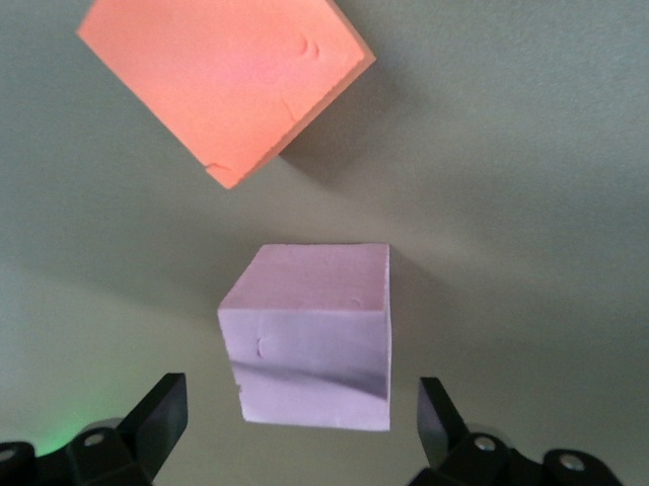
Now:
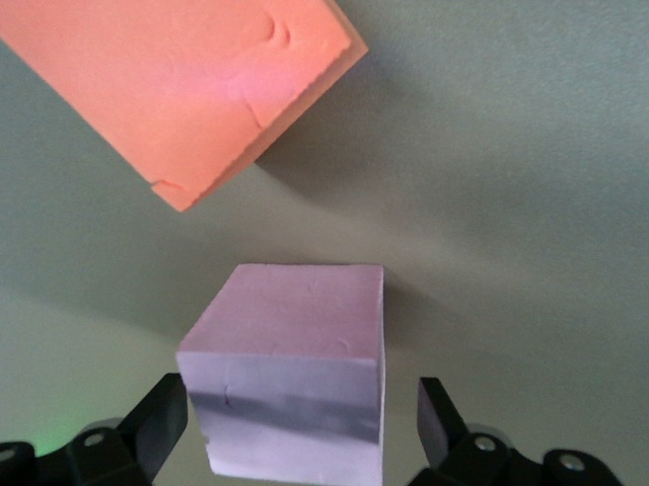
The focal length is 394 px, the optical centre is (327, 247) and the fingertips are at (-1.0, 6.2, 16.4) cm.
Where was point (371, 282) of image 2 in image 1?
[379, 257]
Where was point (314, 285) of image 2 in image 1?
[330, 259]
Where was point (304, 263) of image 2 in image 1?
[321, 243]
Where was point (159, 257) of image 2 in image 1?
[194, 240]
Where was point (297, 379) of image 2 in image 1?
[319, 330]
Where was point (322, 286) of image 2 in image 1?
[337, 260]
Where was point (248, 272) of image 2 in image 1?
[272, 251]
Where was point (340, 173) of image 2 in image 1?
[352, 163]
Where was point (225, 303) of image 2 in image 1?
[255, 273]
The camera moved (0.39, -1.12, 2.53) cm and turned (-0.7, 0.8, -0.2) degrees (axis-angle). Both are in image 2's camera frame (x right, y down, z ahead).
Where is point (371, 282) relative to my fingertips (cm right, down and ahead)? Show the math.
In image 1: (379, 257)
Lens distortion: small
With the camera's turn undone = (379, 257) rotated by (0.7, -0.8, 0.2) degrees = (373, 252)
Shift in y = 252 - 282 = -30 px
Pixels from centre = 252 - 247 = 5 px
Depth = (focal length * move down - pixels from centre * move ahead) / shift = (394 * (-1.12) - 5 * 2.53) / (-30) = (-441.28 - 12.65) / (-30) = -453.93 / (-30) = 15.1 cm
Right of the camera = (x - centre x) * depth / focal length = (371 - 327) * 15.1 / 394 = 1.7 cm
Down from the camera = (y - centre y) * depth / focal length = (282 - 247) * 15.1 / 394 = 1.3 cm
From the fingertips = (right, down, depth) - fingertips = (1.7, 1.3, 15.1) - (-1.0, 6.2, 16.4) = (2.7, -4.9, -1.3) cm
Would closing now pinch that exact spot? no
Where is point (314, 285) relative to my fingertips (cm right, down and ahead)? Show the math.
In image 1: (330, 259)
Lens distortion: small
With the camera's turn undone = (330, 259) rotated by (0.7, -0.8, 0.2) degrees = (324, 254)
Shift in y = 254 - 285 = -31 px
Pixels from centre = 254 - 247 = 7 px
Depth = (focal length * move down - pixels from centre * move ahead) / shift = (394 * (-1.12) - 7 * 2.53) / (-31) = (-441.28 - 17.71) / (-31) = -458.99 / (-31) = 14.8 cm
Right of the camera = (x - centre x) * depth / focal length = (314 - 327) * 14.8 / 394 = -0.5 cm
Down from the camera = (y - centre y) * depth / focal length = (285 - 247) * 14.8 / 394 = 1.4 cm
From the fingertips = (right, down, depth) - fingertips = (-0.5, 1.4, 14.8) - (-1.0, 6.2, 16.4) = (0.5, -4.8, -1.6) cm
Would closing now pinch that exact spot? no
